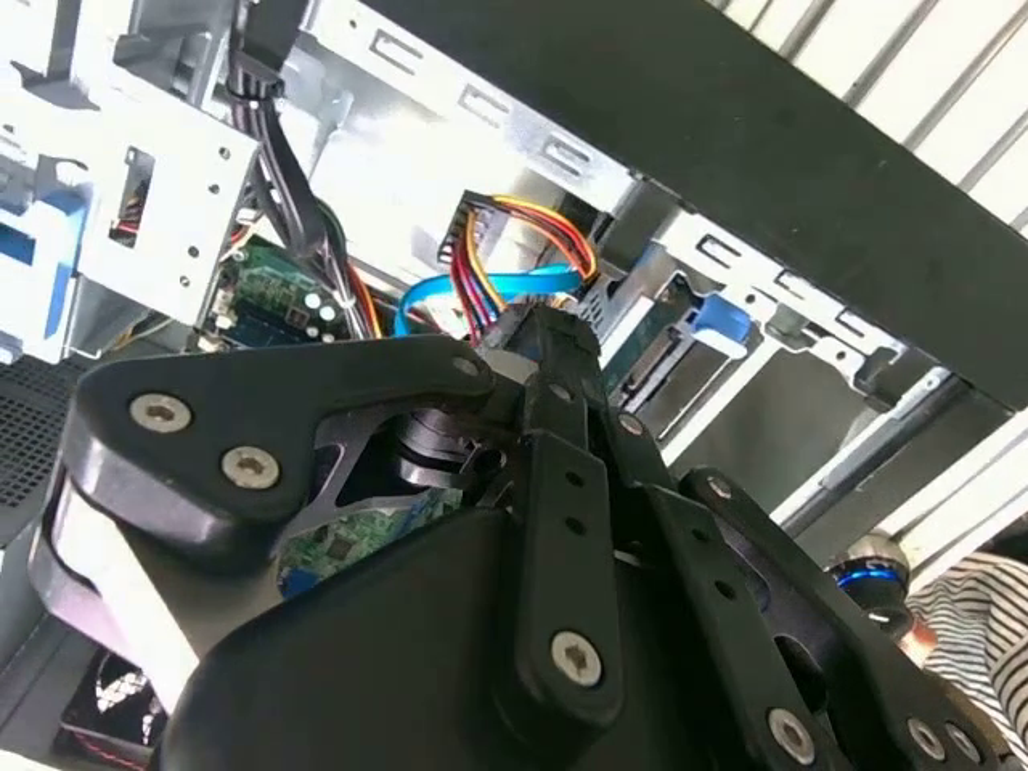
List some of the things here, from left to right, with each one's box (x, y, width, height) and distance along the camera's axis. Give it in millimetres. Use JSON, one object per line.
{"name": "black cable bundle", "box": [226, 0, 151, 339], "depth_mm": 140}
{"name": "green circuit board", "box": [236, 243, 87, 86], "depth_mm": 337}
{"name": "green circuit board", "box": [279, 490, 182, 90], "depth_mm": 447}
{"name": "multicolored wire bundle", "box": [318, 199, 66, 140], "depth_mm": 266}
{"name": "blue cable", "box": [394, 265, 187, 72], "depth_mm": 238}
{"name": "multicolored wire bundle", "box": [450, 196, 148, 146], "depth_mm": 176}

